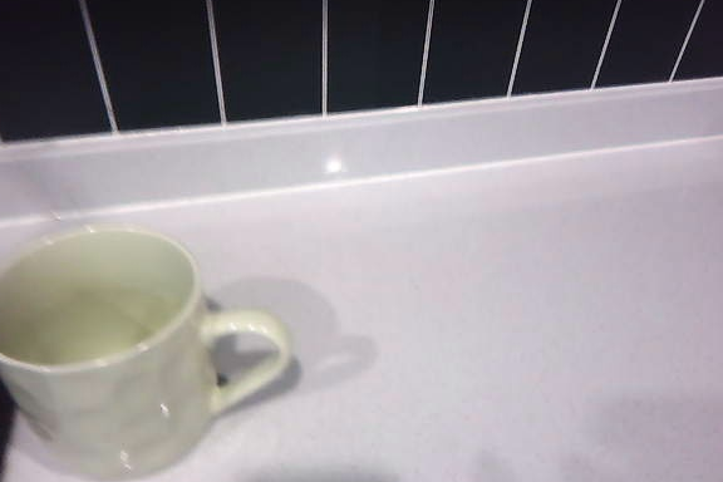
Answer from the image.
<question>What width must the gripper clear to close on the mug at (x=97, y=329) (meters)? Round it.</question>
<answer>0.09 m</answer>
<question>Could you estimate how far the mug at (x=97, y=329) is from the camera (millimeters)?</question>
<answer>Estimated at 292 mm.</answer>
